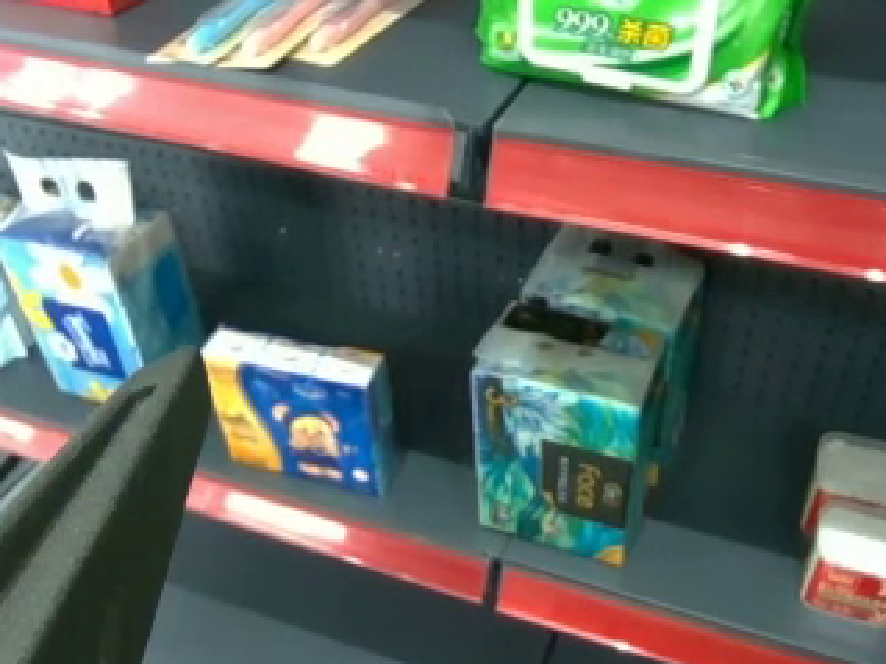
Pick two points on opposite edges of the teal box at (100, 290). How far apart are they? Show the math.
True size ≈ 15.4 cm
Edge pixels: (29, 322), (180, 256)
Size in pixels = √((180 − 29)² + (322 − 256)²) = 165 px
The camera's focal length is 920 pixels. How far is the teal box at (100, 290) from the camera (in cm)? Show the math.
Distance = focal length × true size ÷ size in pixels = 920 × 15.4 ÷ 165 = 85.9 cm
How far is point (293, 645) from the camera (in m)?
1.11
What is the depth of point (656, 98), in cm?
53.5
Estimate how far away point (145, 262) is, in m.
0.82
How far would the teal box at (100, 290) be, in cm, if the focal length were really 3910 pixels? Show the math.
Distance = focal length × true size ÷ size in pixels = 3910 × 15.4 ÷ 165 = 364.9 cm
